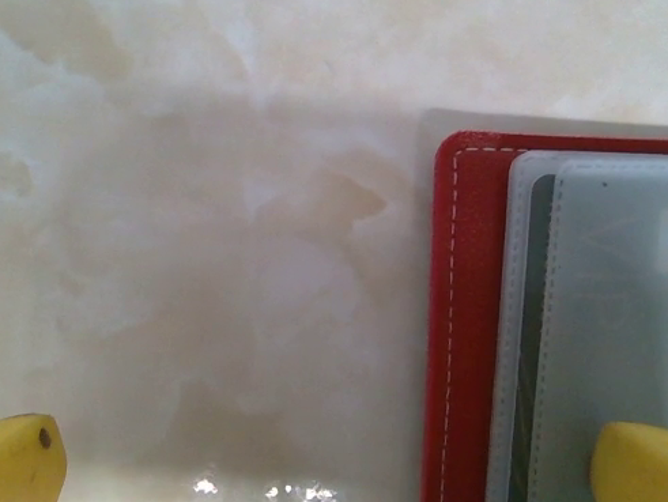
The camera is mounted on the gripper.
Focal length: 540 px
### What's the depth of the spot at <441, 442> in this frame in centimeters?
10.3 centimetres

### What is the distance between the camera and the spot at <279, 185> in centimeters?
10.2 centimetres

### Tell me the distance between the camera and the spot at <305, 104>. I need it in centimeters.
10.1 centimetres

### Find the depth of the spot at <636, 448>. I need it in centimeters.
8.3 centimetres

